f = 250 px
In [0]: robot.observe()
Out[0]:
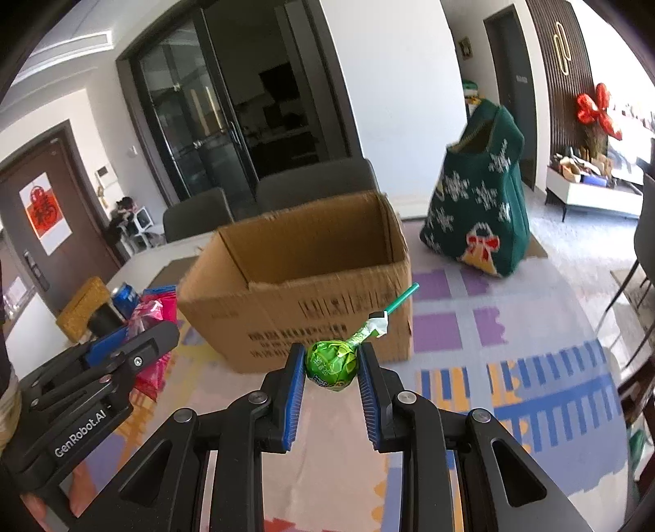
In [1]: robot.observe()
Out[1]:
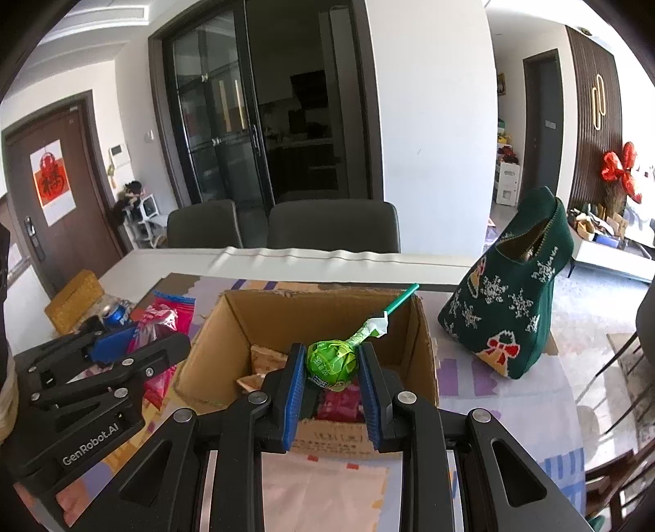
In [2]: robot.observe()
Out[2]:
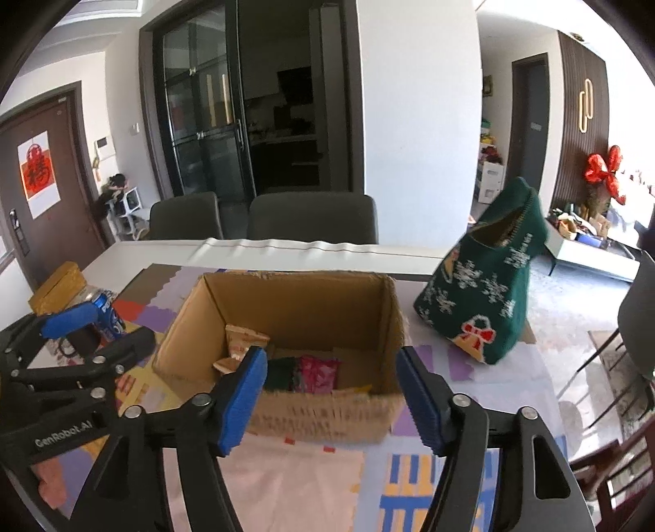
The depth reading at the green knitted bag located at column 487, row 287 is 27.8 cm.
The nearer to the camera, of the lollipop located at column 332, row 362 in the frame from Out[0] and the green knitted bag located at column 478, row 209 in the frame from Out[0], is the lollipop.
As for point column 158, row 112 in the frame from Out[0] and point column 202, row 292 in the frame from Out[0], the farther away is point column 158, row 112 in the frame from Out[0].
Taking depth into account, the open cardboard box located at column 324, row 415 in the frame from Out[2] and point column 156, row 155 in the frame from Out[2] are 203.1 cm apart.
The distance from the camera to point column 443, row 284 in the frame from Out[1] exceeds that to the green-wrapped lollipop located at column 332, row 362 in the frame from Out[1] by 38.9 cm.
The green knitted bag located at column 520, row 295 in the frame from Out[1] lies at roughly 24.7 cm from the camera.
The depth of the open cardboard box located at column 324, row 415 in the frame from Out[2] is 18.8 cm.
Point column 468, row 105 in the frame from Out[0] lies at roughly 244.2 cm from the camera.
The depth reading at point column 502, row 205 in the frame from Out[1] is 270.1 cm.
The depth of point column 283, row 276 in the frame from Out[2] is 28.1 cm.
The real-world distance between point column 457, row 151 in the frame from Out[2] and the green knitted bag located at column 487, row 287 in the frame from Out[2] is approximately 108.5 cm.
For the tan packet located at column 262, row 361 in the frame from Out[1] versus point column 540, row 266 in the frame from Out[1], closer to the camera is point column 540, row 266 in the frame from Out[1].
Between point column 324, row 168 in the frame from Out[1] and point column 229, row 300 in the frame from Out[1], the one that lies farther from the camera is point column 324, row 168 in the frame from Out[1].
